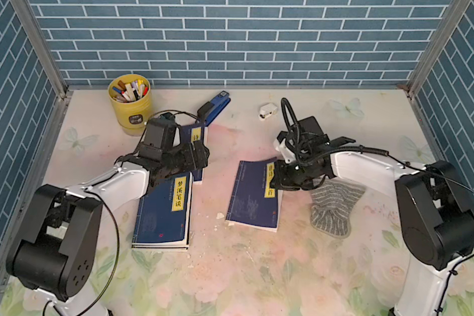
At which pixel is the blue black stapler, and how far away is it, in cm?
(209, 111), 111.9 cm
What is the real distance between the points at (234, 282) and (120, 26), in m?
0.764
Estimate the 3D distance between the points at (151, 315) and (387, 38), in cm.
98.9
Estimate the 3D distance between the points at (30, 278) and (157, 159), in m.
0.323
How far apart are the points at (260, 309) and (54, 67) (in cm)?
92.3
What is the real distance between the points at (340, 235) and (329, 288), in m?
0.128
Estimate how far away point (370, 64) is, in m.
1.210
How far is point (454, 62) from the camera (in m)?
1.068
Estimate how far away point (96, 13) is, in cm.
104.8
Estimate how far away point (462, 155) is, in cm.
102.9
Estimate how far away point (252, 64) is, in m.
1.193
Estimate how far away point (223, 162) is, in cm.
105.0
